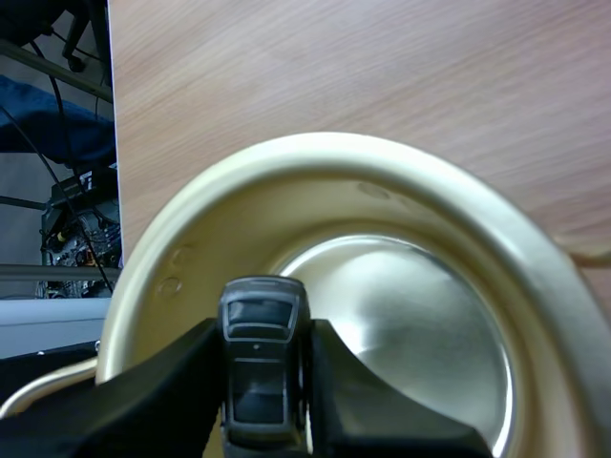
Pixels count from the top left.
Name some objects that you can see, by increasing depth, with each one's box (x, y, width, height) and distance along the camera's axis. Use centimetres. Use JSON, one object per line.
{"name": "gold metal pot", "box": [96, 133, 515, 325], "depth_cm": 15.1}
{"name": "circuit board", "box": [38, 201, 84, 98], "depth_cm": 111.0}

